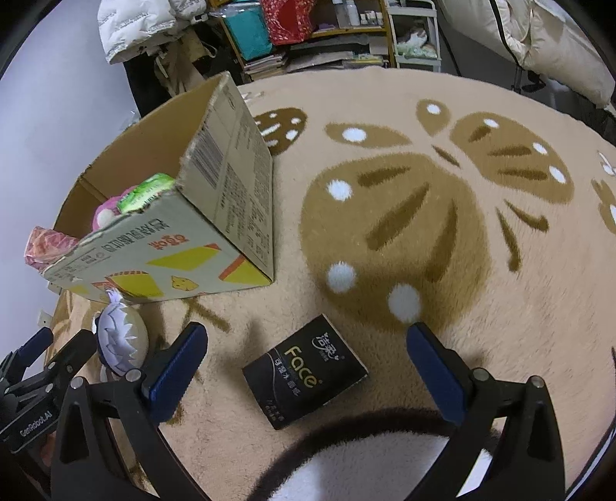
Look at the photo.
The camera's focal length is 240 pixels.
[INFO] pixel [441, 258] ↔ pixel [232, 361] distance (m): 0.168
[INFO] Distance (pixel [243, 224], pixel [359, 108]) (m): 0.230
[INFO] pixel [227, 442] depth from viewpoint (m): 0.125
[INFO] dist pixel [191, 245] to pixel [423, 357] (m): 0.125
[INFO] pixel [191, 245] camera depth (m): 0.116
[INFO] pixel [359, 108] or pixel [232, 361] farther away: pixel [359, 108]
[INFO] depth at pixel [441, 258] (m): 0.150
